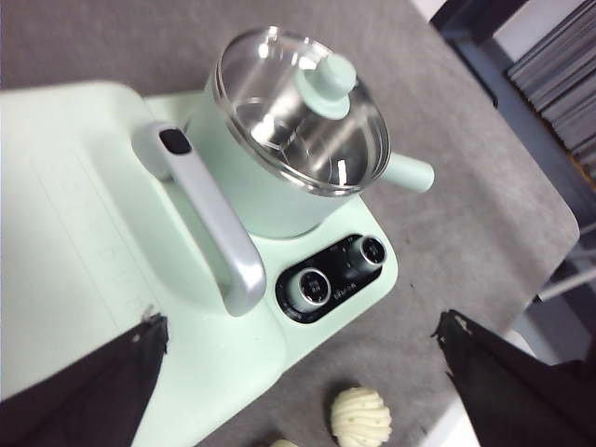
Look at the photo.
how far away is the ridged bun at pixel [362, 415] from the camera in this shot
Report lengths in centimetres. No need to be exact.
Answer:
37cm
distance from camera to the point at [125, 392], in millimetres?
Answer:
99mm
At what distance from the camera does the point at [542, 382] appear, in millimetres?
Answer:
82mm
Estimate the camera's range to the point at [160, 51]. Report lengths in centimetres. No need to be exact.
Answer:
48cm
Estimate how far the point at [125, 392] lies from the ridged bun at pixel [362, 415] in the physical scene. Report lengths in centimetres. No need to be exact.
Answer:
31cm
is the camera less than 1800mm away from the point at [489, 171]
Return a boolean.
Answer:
True
